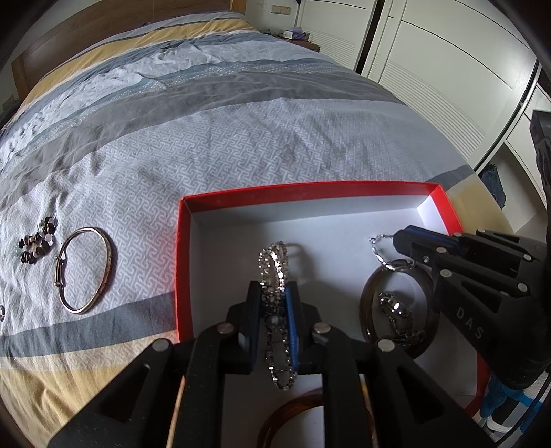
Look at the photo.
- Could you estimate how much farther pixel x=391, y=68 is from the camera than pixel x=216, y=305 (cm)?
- Approx. 66.2 cm.
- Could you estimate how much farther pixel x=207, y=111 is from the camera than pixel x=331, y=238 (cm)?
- Approx. 5.7 cm.
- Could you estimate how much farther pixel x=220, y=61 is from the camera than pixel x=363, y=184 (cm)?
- Approx. 21.6 cm.
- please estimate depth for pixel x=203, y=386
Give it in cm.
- Approx. 4.6 cm.
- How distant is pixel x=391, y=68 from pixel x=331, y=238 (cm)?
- Approx. 128.3 cm.
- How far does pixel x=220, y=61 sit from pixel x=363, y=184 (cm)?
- Approx. 44.9 cm.
